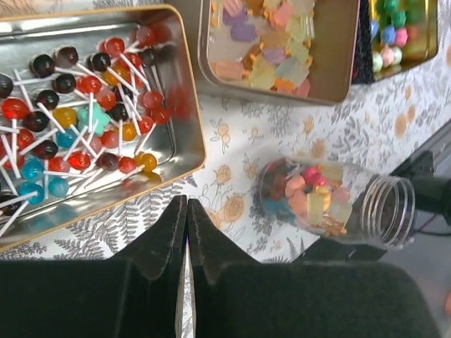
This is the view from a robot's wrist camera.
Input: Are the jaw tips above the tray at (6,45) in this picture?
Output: No.
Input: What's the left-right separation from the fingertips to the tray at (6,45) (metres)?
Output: The side-to-side move that centers the gripper on the tray at (6,45) is 0.114 m left.
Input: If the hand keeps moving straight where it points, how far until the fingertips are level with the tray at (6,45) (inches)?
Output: The approach depth from the fingertips to the tray at (6,45) is about 4.1 in.
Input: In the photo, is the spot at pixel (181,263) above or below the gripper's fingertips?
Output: The spot at pixel (181,263) appears below the gripper's fingertips in the photo.
